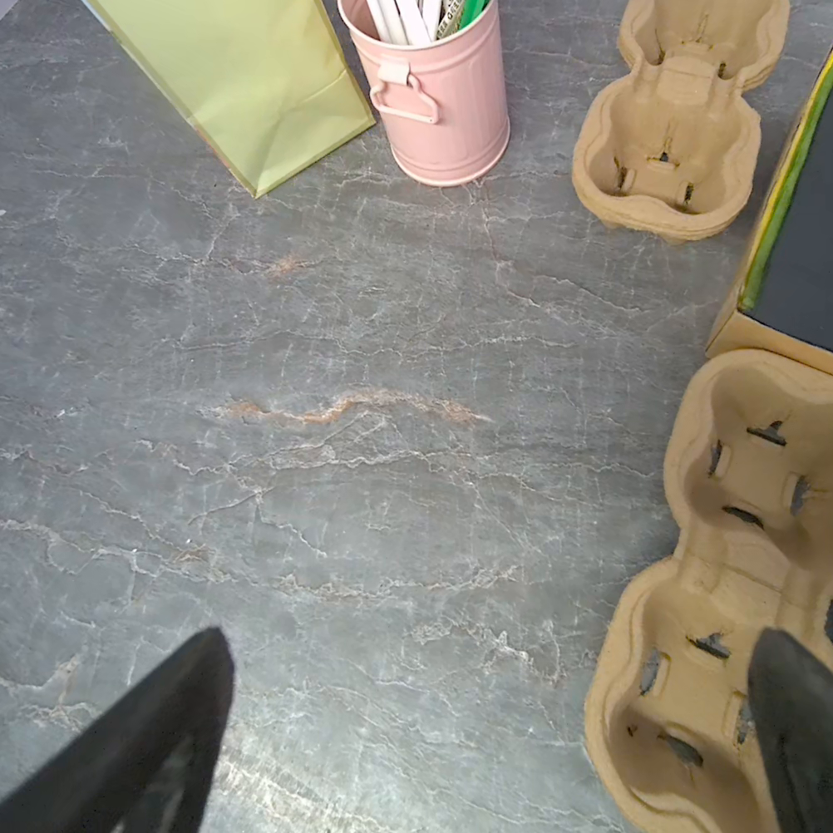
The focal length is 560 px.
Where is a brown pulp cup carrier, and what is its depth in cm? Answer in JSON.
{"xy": [670, 139], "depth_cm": 37.6}
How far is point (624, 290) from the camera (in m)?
0.369
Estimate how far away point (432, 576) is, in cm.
31.7
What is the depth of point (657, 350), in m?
0.352
